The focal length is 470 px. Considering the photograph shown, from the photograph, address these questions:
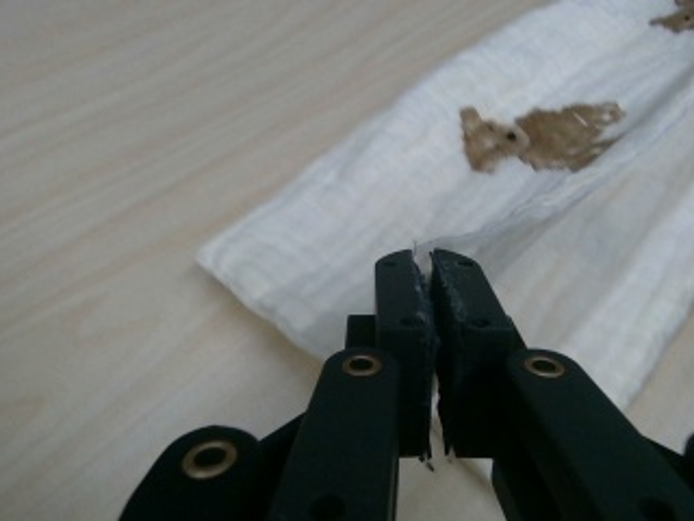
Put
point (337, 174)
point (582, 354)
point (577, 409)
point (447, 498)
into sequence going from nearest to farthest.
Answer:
1. point (577, 409)
2. point (447, 498)
3. point (582, 354)
4. point (337, 174)

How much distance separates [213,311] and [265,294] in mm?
19

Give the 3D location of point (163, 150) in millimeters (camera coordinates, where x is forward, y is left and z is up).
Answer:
(221, 83, 50)

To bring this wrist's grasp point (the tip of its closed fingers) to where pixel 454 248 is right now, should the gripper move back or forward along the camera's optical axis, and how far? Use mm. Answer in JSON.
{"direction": "forward", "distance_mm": 67}

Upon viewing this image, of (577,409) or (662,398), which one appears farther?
(662,398)

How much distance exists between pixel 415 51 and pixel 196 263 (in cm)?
16.6

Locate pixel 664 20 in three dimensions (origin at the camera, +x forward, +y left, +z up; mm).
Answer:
(259, -185, 140)

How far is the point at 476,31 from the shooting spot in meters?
0.265

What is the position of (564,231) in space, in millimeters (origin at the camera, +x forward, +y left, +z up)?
(185, -89, 12)

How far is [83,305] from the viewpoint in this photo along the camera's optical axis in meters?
0.179

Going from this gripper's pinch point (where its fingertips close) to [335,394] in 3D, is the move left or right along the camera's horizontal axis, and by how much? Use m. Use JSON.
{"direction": "left", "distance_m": 0.020}

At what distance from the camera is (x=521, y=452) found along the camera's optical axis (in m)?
0.067

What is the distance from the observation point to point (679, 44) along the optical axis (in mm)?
248

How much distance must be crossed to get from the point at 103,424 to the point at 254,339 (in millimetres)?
53

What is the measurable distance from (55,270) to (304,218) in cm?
9.7

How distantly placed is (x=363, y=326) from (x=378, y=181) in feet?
0.394

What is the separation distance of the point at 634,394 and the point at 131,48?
29.2 cm

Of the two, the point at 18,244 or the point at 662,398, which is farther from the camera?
the point at 18,244

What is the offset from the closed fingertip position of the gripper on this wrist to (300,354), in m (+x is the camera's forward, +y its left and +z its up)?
(0.051, 0.034, -0.025)

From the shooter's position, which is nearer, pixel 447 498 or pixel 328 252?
pixel 447 498

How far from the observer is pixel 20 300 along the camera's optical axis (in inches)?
7.12

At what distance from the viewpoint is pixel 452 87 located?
231 millimetres

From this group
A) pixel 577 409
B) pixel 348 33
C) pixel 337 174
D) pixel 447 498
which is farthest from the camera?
pixel 348 33

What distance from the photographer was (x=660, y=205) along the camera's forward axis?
0.621 feet

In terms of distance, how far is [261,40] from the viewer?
267 millimetres

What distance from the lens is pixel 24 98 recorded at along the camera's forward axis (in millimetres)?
246

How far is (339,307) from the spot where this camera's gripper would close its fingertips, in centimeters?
6.3
